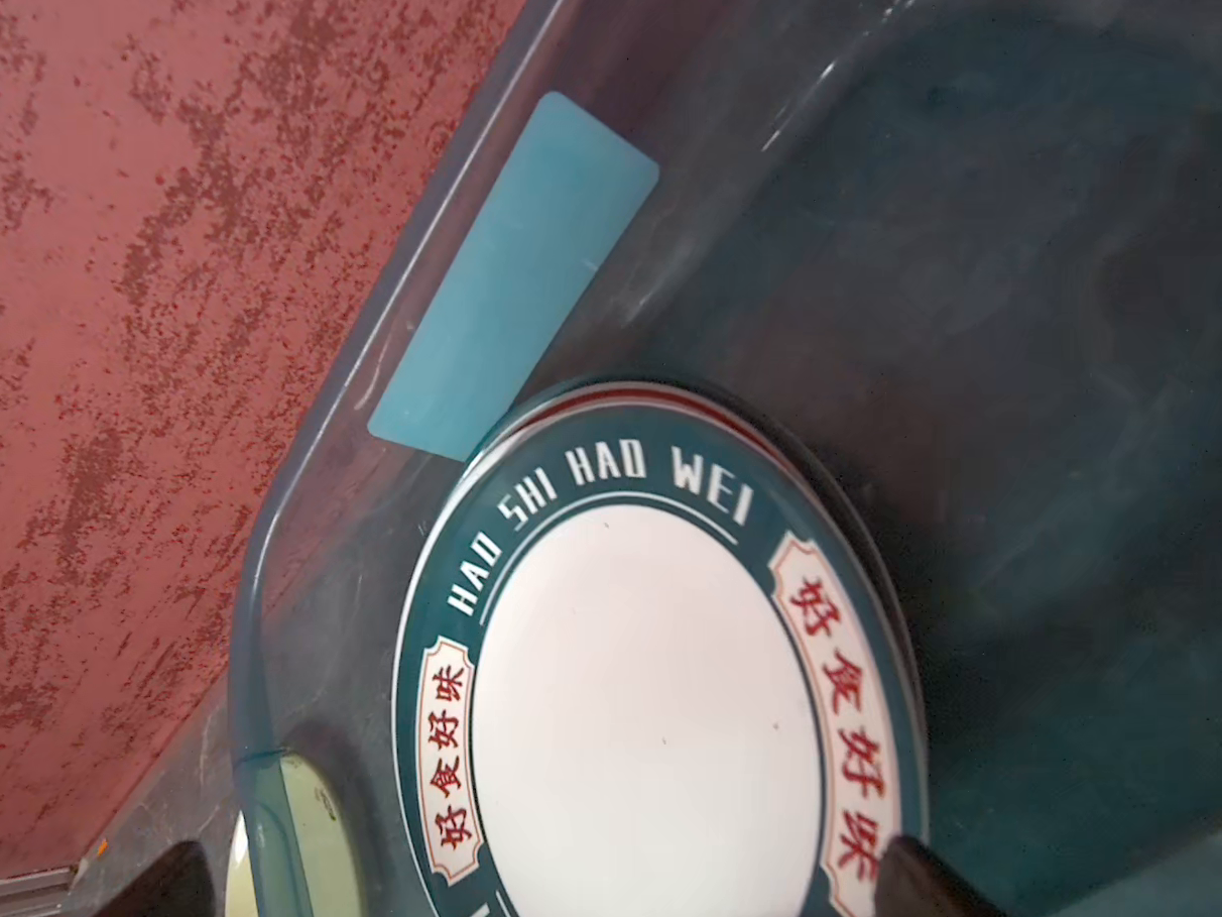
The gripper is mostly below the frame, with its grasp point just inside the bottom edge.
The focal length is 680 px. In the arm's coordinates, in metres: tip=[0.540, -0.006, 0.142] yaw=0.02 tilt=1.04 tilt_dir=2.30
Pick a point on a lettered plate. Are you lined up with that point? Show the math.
Lettered plate: at (646, 758)
Spot straight below the gripper: (820, 805)
Error right in the picture ~ -0.051 m
Error up in the picture ~ 0.006 m
Picture right, in the arm's axes = (cos(yaw), sin(yaw)) = (cos(0.02), sin(0.02)) = (1.000, 0.020)
Picture up, in the arm's axes = (-sin(yaw), cos(yaw)) = (-0.020, 1.000)
Move = error right * picture right + error up * picture up = -0.051 * (1.000, 0.020) + 0.006 * (-0.020, 1.000) = (-0.051, 0.005) m
New position = tip + move = (0.540, -0.006) + (-0.051, 0.005) = (0.489, -0.001) m
Length of the move = sqrt((-0.051)**2 + 0.005**2) = 0.051 m
Lined up (within 0.02 m)? 0.051 >= 0.02, so no
